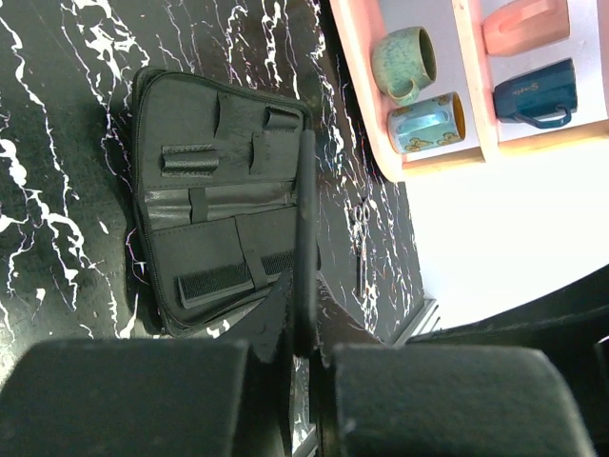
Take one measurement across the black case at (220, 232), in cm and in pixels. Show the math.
True size ≈ 20.3 cm
Opposite edges: (219, 318), (222, 83)
Size in the image = √((222 - 219)² + (318 - 83)²) = 235 px
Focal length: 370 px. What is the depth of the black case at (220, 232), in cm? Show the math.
Depth = focal length × true size / size in the image = 370 × 20.3 / 235 = 32.0 cm
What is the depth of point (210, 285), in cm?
32.5
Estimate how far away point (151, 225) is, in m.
0.296
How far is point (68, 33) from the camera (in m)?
0.262
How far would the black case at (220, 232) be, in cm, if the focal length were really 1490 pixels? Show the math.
Depth = focal length × true size / size in the image = 1490 × 20.3 / 235 = 128.7 cm
